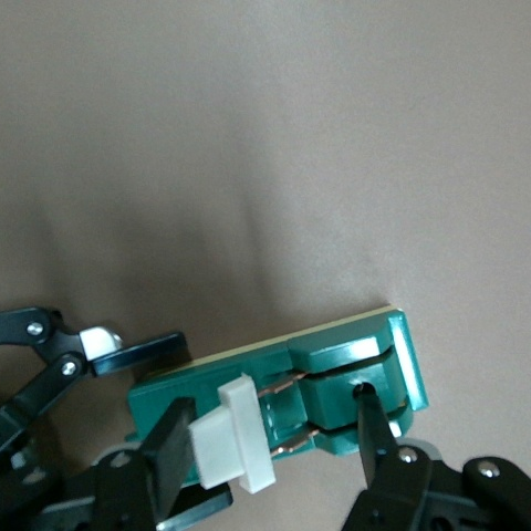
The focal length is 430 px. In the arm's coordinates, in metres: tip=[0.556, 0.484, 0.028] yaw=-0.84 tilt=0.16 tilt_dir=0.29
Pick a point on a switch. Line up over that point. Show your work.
Switch: at (334, 377)
Where the gripper would land: (275, 416)
Offset right in the picture ~ 0.022 m
Offset up in the picture ~ 0.018 m
Picture right, in the arm's axes = (cos(yaw), sin(yaw)) = (cos(-0.84), sin(-0.84)) = (0.667, -0.745)
Picture up, in the arm's axes = (-sin(yaw), cos(yaw)) = (0.745, 0.667)
Move = offset right * picture right + offset up * picture up = 0.022 * (0.667, -0.745) + 0.018 * (0.745, 0.667) = (0.028, -0.004) m
Target = tip + move = (0.556, 0.484) + (0.028, -0.004) = (0.584, 0.480) m
Distance to move = sqrt(0.028**2 + (-0.004)**2) = 0.028 m
Lined up before the move (within 0.02 m)? 0.028 >= 0.02, so no
